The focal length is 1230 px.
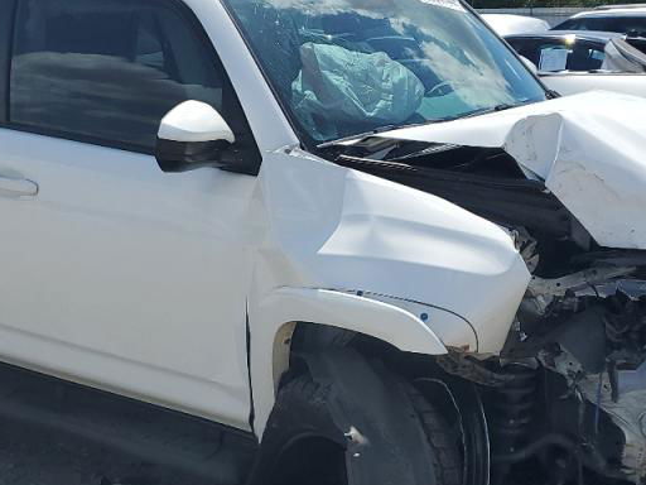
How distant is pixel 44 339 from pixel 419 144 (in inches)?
61.3

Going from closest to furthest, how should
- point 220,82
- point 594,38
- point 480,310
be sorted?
point 480,310 < point 220,82 < point 594,38

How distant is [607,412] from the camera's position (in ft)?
11.1

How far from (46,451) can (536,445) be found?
2409mm

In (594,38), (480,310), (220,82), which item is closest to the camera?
(480,310)

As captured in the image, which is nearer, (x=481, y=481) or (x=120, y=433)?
(x=481, y=481)

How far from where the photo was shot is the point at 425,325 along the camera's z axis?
10.5 ft

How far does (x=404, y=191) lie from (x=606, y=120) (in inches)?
28.1

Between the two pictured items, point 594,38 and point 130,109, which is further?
point 594,38

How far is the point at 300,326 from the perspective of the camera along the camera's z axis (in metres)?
3.72

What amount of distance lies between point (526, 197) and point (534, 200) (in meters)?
0.02

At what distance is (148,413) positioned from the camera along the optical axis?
4216mm

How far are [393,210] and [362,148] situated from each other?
35 centimetres

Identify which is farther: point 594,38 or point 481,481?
point 594,38

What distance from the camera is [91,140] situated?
13.7 ft

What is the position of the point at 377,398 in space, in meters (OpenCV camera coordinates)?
(0.15, 0.44, 3.46)

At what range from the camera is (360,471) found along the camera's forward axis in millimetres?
3354

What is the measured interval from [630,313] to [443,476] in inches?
27.3

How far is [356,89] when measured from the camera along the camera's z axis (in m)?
4.04

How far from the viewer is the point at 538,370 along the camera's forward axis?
351cm

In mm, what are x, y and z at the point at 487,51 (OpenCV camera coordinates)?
(640, -743, 4808)

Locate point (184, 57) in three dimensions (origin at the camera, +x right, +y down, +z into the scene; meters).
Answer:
(-0.45, -0.60, 4.01)

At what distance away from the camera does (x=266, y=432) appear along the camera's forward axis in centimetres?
360
